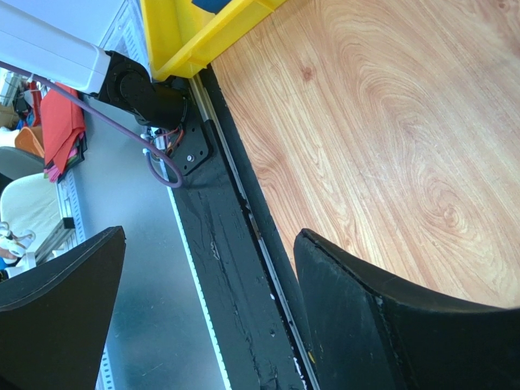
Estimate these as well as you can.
> how far do I still have to push forward to be even with the yellow bin located at (202,36)
(Unit: cm) Roughly is fine. Reply in plain English.
The fingertips would draw level with the yellow bin located at (202,36) after a forward move of 33 centimeters.
> am I lined up on the yellow bin located at (202,36) to within 3.5 centimeters
no
